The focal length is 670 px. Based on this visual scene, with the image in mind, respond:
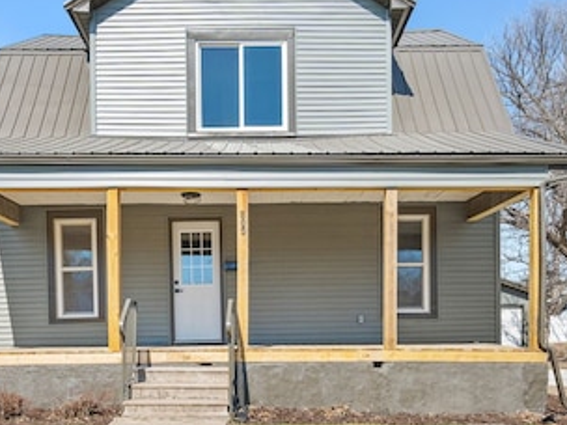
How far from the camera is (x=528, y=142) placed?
9933 mm

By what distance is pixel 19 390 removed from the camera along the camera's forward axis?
8.07 m

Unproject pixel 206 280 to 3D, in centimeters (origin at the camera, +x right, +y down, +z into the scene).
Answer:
(-128, 111, 1079)

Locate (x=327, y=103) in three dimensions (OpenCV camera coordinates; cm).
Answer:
(67, -175, 1077)

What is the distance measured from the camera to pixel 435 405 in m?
8.71

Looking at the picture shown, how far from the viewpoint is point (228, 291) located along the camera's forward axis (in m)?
10.8

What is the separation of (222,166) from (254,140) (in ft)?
5.41

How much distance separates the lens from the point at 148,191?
8.78m

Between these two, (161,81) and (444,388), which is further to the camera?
(161,81)

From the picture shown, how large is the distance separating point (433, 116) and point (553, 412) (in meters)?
4.99

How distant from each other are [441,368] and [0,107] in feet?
25.7

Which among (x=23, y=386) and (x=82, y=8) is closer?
(x=23, y=386)

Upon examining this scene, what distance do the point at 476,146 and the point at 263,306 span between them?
160 inches

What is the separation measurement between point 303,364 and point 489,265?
14.5ft

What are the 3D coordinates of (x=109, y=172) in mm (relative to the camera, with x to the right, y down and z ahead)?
(-2262, -522, 8423)

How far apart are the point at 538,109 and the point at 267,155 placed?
13.2 metres

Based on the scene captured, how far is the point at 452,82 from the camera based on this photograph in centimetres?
1200

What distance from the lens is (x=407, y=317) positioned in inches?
439

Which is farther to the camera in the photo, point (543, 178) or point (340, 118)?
point (340, 118)

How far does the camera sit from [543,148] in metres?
9.23

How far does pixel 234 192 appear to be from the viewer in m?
9.28
